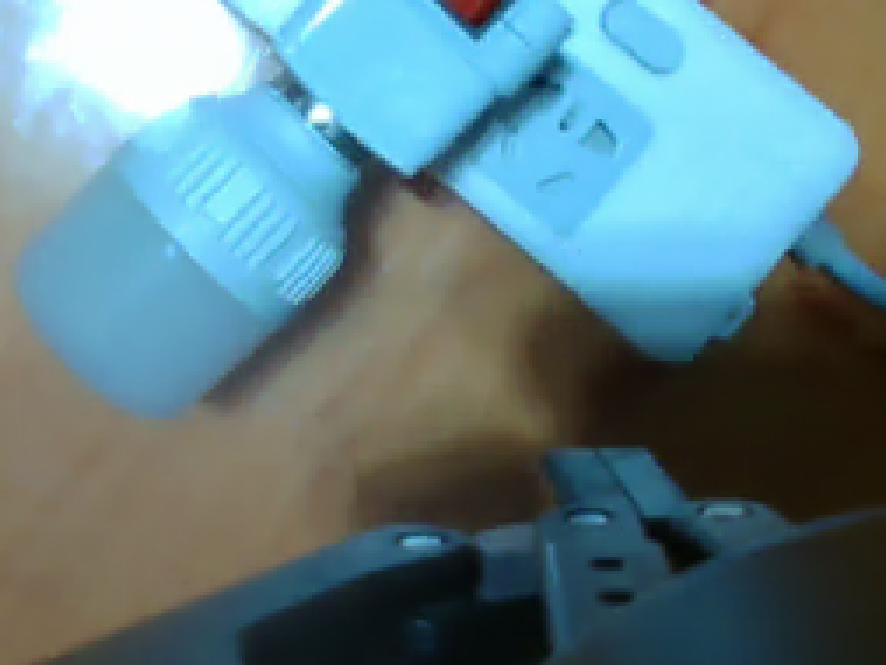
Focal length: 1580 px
To pick up the bulb at <187, 250>, how wide is it across?

46 mm.

From where this photo was taken, how far away is the bulb at <187, 250>?

298 mm.

I'm curious how long the bulb at <187, 250> is.

69 mm.

